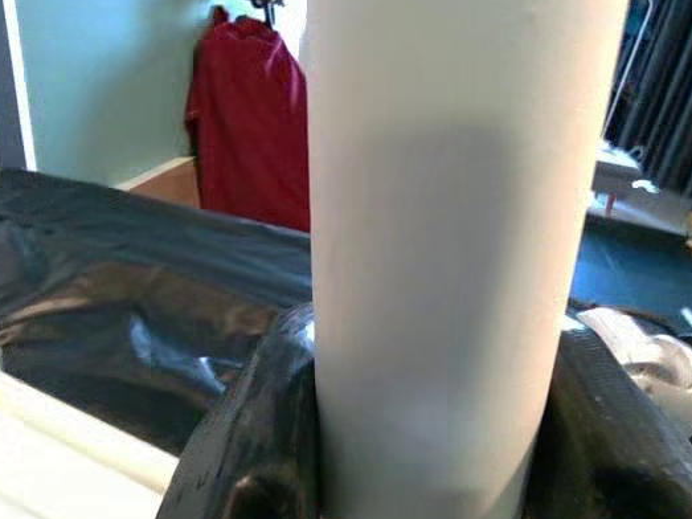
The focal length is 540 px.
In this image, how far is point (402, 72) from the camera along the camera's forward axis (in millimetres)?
53

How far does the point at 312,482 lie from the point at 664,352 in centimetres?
26.1

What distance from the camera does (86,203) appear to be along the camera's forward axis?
2.693 ft

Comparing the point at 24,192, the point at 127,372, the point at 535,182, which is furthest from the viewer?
the point at 24,192

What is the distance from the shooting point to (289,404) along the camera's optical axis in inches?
2.48

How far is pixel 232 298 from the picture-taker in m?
0.577

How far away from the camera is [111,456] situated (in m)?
0.356

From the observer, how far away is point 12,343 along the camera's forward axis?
0.474m

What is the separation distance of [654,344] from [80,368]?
42.2 cm

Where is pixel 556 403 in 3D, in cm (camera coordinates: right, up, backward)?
(2.5, -1.7, -6.3)

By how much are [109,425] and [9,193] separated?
0.612 meters

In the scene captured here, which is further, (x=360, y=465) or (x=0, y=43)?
(x=0, y=43)

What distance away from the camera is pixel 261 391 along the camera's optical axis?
6.4cm

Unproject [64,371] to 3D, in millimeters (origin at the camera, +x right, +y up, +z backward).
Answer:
(-230, -92, -445)

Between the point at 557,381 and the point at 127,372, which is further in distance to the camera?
the point at 127,372

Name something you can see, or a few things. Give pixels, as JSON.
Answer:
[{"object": "red garment", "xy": [250, 121]}]

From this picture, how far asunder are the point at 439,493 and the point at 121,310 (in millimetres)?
529

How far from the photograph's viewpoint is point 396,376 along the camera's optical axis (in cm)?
5.9
